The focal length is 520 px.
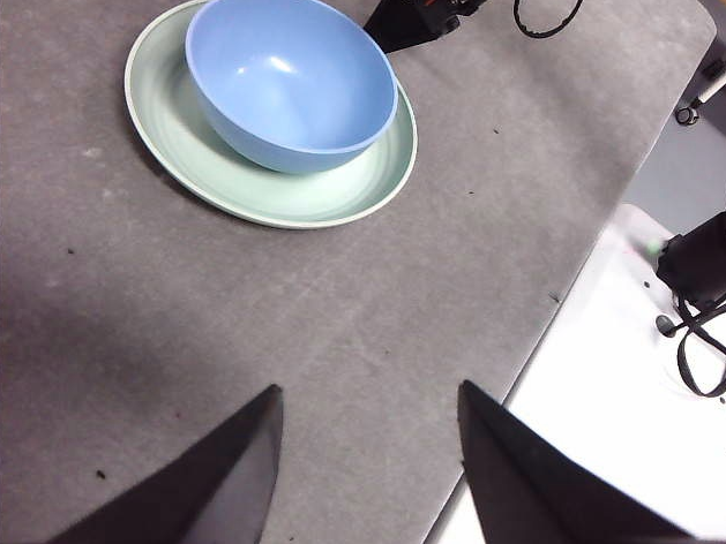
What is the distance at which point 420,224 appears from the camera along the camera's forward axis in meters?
0.40

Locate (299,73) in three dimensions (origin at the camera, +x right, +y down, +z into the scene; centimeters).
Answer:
(-4.8, -15.2, 40.2)

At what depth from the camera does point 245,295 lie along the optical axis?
12.74 inches

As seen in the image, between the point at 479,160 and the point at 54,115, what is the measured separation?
314mm

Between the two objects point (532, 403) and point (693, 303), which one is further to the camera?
point (693, 303)

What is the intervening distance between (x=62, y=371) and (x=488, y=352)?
260 millimetres

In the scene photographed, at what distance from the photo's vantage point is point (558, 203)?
18.06 inches

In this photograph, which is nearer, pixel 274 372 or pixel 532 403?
pixel 274 372

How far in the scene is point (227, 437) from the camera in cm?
9.5

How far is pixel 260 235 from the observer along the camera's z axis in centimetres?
34.6

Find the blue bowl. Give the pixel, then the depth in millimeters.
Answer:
(289,77), 402 millimeters

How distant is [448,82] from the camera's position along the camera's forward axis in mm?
479

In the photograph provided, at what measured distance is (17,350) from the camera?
269 mm

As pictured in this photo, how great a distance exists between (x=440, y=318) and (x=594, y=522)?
298 mm

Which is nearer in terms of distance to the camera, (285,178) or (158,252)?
(158,252)

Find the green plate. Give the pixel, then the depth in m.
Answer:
(282, 197), 0.358 m

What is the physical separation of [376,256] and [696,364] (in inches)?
11.25

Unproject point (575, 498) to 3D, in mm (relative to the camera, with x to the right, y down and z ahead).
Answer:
(30, 32, 74)

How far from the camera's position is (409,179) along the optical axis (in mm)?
413
